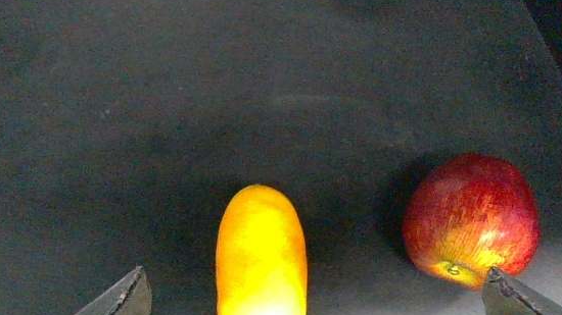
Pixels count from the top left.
**Find a red apple and give the pixel.**
[471, 217]

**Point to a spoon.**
I don't see a spoon.

